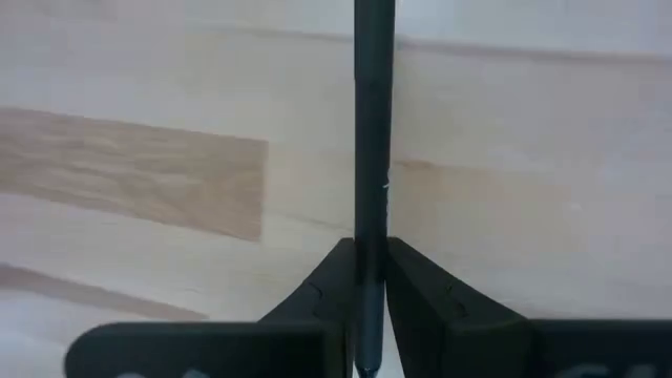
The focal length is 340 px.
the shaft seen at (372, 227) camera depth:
10 cm
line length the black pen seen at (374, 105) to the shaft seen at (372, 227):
3 cm
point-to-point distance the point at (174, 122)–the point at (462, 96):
12 cm
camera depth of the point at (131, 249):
17 cm
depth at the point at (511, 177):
13 cm
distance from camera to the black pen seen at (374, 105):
9 cm
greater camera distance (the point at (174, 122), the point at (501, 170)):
The point at (174, 122)
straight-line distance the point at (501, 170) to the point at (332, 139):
7 cm
